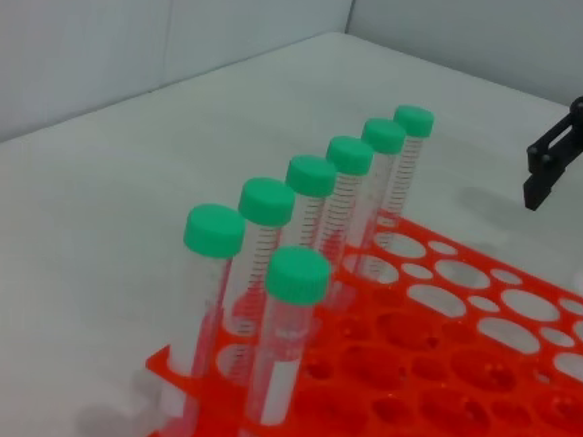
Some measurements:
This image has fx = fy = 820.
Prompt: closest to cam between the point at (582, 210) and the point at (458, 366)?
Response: the point at (458, 366)

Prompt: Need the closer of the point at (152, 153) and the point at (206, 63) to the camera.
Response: the point at (152, 153)

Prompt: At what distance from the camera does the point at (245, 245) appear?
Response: about 0.314 meters

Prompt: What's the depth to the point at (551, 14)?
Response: about 0.903 meters

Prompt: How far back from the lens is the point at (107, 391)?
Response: about 0.369 meters

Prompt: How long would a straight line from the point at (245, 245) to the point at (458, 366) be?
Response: about 0.114 meters

